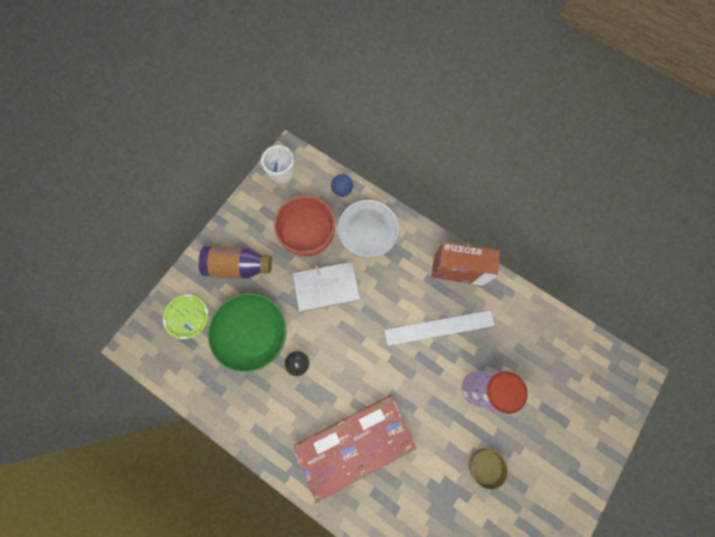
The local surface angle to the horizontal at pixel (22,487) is 90 degrees.
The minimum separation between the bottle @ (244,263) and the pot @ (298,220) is 1.0 inches.
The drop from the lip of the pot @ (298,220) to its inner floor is 1.5 inches.
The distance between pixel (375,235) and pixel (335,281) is 4.3 inches.
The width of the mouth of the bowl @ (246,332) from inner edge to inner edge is 4.6 inches.
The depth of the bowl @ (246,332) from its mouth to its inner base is 1.5 inches.
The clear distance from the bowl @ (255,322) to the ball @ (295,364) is 0.5 inches.
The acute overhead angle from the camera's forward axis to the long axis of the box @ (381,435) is 63 degrees.
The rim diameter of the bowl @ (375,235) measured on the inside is 3.8 inches.
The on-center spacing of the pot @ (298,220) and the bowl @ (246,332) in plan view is 7.7 inches.
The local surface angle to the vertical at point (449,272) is 1 degree.
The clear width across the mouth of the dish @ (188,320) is 2.6 inches.
